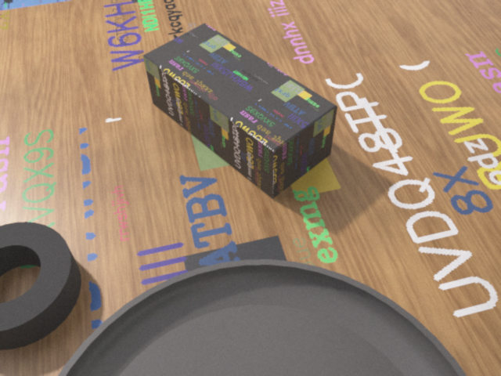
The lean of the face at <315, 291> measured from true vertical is 58 degrees.
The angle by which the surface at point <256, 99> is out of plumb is 90 degrees.
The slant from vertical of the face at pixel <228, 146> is 0 degrees.
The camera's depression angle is 50 degrees.
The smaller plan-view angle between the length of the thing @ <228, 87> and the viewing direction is 42 degrees.
